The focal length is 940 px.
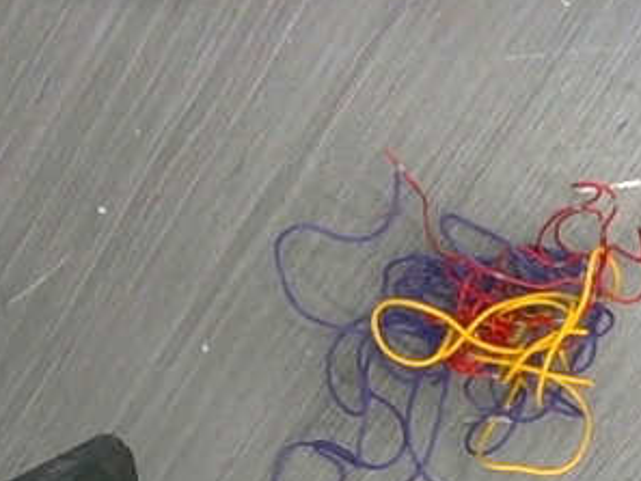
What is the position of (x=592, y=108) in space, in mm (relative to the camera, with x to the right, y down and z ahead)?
(108, -52, 368)

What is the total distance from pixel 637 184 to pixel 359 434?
6.05 inches

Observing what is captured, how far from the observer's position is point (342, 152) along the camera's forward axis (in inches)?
15.40

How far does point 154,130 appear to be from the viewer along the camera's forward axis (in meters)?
0.409

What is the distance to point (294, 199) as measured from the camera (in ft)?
1.298

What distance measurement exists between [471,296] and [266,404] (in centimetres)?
11.2

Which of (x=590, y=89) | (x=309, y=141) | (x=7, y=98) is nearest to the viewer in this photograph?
(x=590, y=89)

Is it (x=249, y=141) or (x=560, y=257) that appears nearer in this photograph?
(x=560, y=257)

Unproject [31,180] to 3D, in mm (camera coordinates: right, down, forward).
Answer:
(-123, -25, 421)

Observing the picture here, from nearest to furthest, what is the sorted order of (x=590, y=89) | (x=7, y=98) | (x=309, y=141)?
1. (x=590, y=89)
2. (x=309, y=141)
3. (x=7, y=98)

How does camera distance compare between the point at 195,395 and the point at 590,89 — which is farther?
the point at 195,395

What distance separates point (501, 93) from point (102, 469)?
0.279 metres

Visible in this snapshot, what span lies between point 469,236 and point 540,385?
2.64 inches

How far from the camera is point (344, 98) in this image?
15.38 inches

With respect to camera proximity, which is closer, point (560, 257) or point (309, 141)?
point (560, 257)

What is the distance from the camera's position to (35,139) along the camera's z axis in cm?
42.1

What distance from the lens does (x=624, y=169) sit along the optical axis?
36.6 cm

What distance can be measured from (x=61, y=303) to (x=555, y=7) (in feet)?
0.794

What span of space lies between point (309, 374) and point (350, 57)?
0.432 feet

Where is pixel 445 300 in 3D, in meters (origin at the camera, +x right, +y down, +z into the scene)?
(0.052, 0.025, 0.381)

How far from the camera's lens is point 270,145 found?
1.305ft

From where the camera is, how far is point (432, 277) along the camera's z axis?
0.381 meters

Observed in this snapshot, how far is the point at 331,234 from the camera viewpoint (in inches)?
14.84
